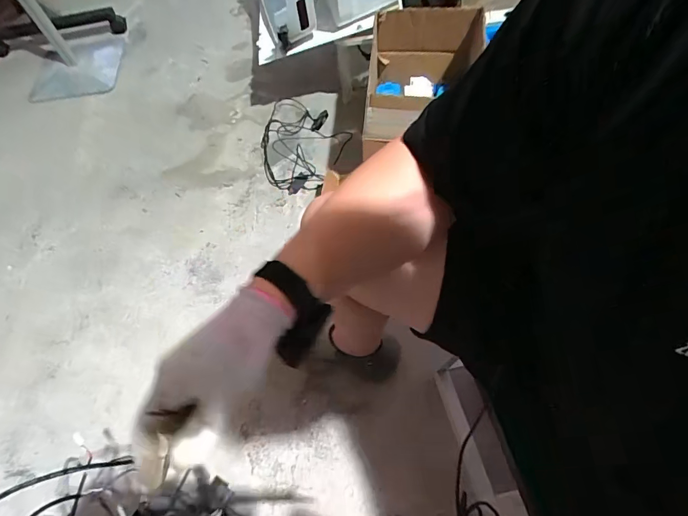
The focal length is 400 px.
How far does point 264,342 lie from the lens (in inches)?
12.77

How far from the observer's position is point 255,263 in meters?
1.053

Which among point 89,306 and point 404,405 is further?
point 89,306

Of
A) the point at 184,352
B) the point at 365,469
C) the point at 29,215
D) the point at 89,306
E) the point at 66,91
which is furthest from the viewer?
the point at 66,91

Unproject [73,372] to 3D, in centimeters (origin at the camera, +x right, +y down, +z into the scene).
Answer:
(-66.8, 28.3, 94.0)

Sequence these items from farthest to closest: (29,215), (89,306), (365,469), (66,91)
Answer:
1. (66,91)
2. (29,215)
3. (89,306)
4. (365,469)

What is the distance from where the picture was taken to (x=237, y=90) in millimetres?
1254

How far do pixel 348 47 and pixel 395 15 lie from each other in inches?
6.43

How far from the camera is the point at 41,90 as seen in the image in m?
1.262

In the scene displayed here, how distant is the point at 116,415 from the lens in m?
0.890

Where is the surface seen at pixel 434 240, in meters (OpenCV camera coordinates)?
(0.094, -0.019, 0.432)

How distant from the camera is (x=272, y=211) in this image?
1.117 meters

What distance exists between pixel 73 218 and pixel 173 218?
294mm

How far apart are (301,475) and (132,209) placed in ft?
2.753

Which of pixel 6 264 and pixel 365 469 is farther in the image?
pixel 6 264

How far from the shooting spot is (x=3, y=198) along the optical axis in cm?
113.6

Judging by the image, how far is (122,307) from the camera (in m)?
0.988

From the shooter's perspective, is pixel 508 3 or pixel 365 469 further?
pixel 508 3

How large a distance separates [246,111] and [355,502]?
1090 millimetres

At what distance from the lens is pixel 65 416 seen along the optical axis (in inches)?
34.98

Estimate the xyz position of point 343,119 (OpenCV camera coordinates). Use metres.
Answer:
(-0.006, -0.428, 1.243)

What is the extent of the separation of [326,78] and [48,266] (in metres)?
0.965

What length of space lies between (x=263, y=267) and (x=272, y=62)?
92.2 cm
